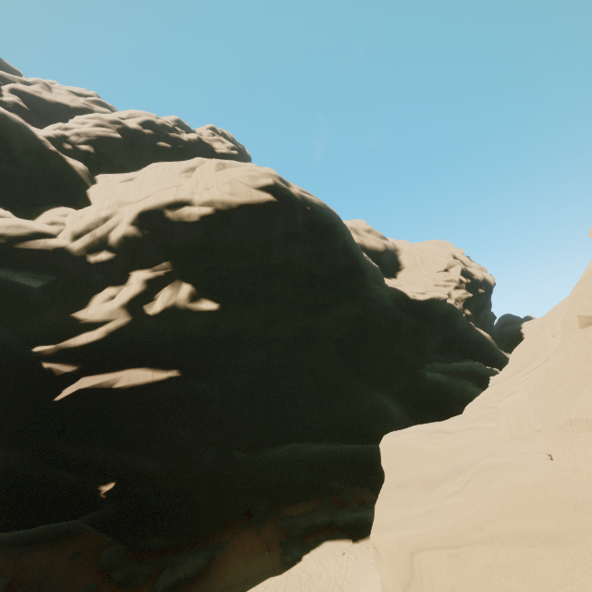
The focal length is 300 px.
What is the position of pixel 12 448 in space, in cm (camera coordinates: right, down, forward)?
(-1622, 871, 1694)

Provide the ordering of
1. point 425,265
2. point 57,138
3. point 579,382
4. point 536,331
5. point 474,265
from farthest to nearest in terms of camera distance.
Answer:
point 474,265, point 425,265, point 57,138, point 536,331, point 579,382

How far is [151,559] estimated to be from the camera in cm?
2062

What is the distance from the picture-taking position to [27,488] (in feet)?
50.6

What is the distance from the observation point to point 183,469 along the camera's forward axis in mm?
21688

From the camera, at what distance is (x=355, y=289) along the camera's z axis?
37.8 metres

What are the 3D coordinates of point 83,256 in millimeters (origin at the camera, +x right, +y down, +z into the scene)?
(-18636, -3451, 25984)

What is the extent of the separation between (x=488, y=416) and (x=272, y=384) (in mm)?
19672

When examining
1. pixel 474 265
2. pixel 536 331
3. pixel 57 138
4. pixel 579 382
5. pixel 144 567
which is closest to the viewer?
pixel 579 382

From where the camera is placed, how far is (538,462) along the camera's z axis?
523cm

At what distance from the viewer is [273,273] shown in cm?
3128

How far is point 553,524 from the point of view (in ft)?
13.0

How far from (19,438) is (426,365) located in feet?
128

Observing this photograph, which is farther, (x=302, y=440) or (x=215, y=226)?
(x=215, y=226)

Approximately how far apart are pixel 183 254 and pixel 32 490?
59.6ft

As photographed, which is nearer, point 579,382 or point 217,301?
point 579,382

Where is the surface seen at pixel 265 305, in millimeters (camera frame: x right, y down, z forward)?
(-3015, 945, 28797)

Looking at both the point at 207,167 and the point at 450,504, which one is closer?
the point at 450,504

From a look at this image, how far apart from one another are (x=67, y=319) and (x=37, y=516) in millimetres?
13154

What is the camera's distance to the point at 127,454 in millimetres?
19938

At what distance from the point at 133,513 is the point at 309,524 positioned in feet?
41.1

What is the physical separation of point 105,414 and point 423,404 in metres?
31.7

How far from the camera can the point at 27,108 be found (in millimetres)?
48750
